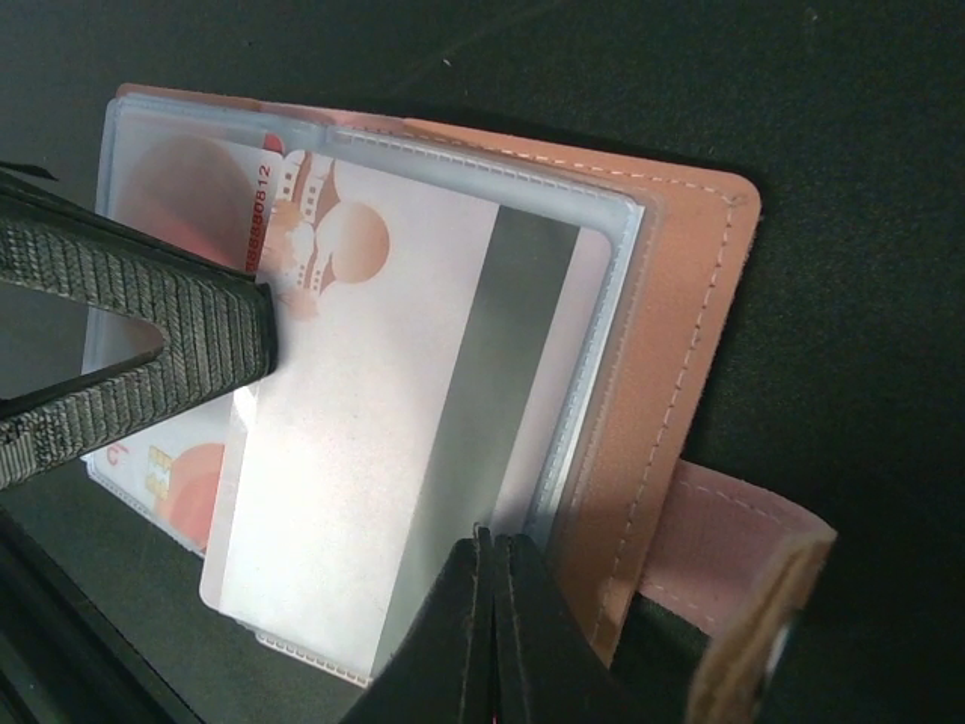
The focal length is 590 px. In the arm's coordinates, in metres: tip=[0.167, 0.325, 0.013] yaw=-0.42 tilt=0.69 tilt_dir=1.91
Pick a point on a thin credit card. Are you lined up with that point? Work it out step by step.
Thin credit card: pixel (433, 305)
Where the gripper would land, going straight down: (514, 557)
Gap right in the picture ≈ -0.008 m
Gap up in the picture ≈ 0.042 m
Picture right, in the arm's axes = (cos(yaw), sin(yaw)) = (cos(-0.42), sin(-0.42)) = (0.913, -0.408)
Picture up, in the arm's axes = (-sin(yaw), cos(yaw)) = (0.408, 0.913)
Move = gap right · picture right + gap up · picture up = -0.008 · (0.913, -0.408) + 0.042 · (0.408, 0.913) = (0.010, 0.042) m
New position = tip + move = (0.167, 0.325) + (0.010, 0.042) = (0.177, 0.367) m
Length of the move = √(0.010² + 0.042²) = 0.043 m
Lined up (within 0.02 m)? 0.043 ≥ 0.02, so no
